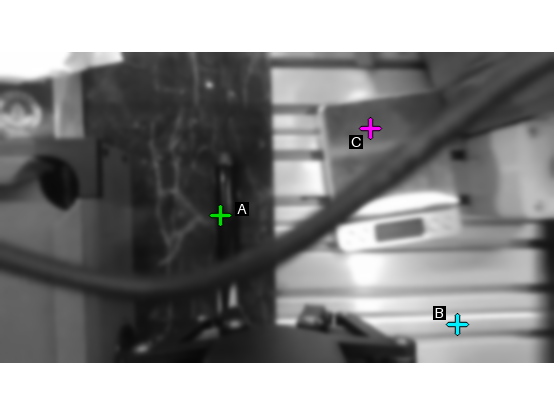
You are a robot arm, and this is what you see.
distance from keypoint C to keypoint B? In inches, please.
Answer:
roughly 7.3 inches
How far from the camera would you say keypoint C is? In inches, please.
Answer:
12.9 inches.
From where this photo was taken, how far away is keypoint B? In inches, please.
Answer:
Looks like 13.4 inches.
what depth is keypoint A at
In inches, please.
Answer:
That's 12.7 inches.
